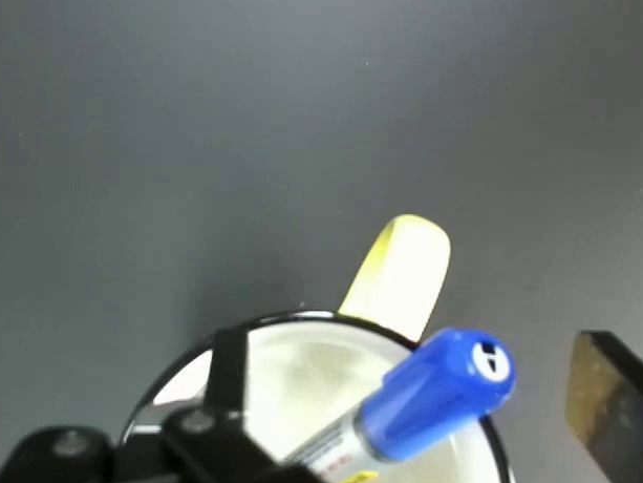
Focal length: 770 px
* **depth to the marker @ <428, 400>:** 16 cm
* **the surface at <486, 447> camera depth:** 18 cm
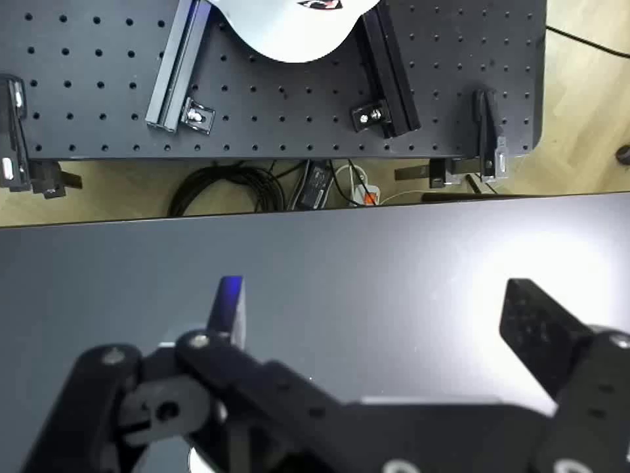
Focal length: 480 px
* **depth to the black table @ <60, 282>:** 51 cm
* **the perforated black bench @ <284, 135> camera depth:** 54 cm
